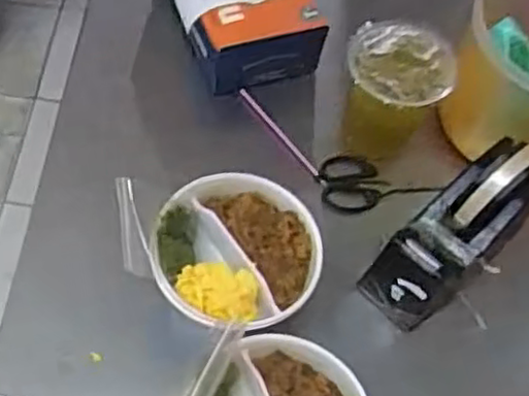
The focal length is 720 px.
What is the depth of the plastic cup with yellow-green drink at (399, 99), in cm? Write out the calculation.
Edge pixels: (391, 20), (391, 160)
Real size ≈ 12.3 cm
Size in pixels = 160 - 20 = 140 px
Distance from the camera = focal length × real size / size in pixels = 720 × 12.3 / 140 = 63.3 cm
